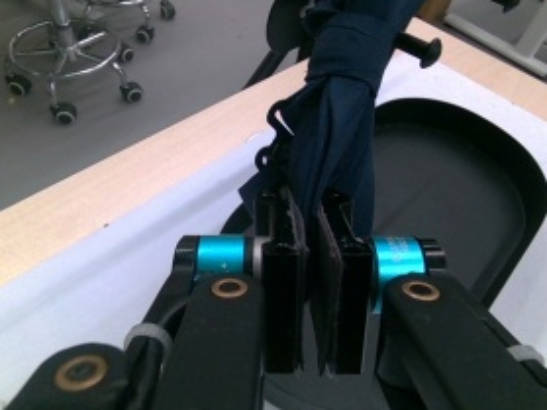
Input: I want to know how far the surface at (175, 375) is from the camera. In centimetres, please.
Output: 5.3 centimetres
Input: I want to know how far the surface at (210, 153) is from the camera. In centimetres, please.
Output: 36.7 centimetres
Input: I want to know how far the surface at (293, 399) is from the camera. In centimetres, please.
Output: 21.5 centimetres
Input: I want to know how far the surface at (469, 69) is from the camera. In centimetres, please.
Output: 50.7 centimetres
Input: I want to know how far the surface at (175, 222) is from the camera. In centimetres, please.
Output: 29.4 centimetres
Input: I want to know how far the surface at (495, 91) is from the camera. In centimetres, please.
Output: 48.6 centimetres
